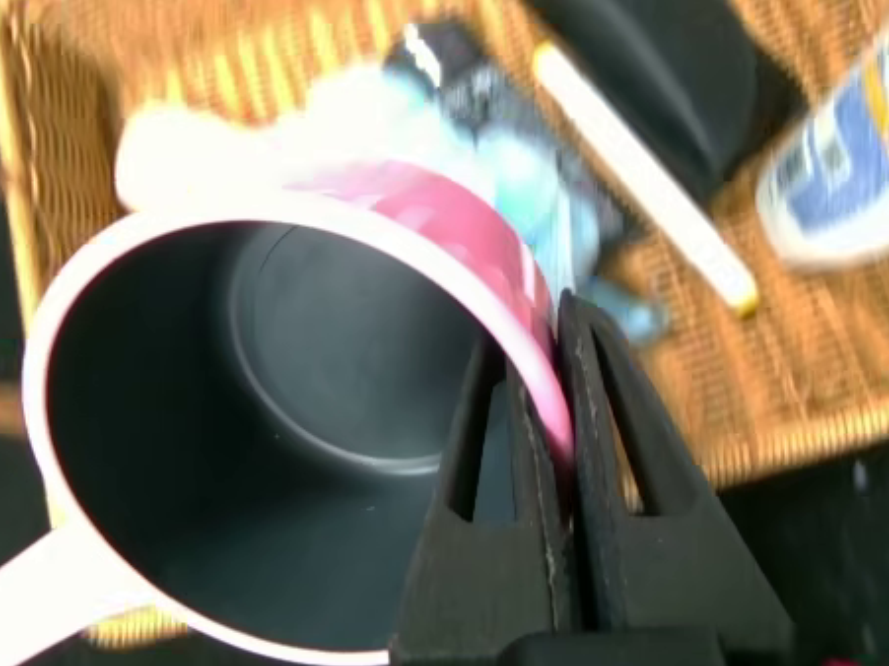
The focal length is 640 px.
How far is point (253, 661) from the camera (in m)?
0.297
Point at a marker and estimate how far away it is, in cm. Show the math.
Pixel: (671, 209)
Edge pixels: (535, 53), (755, 305)
Size in pixels = sqrt((755 - 535)^2 + (305 - 53)^2) = 335 px
Actual size ≈ 16.0 cm
Distance from the camera = focal length * actual size / size in pixels = 640 * 16.0 / 335 = 30.6 cm
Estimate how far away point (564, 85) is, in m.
0.305
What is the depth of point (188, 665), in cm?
30.1
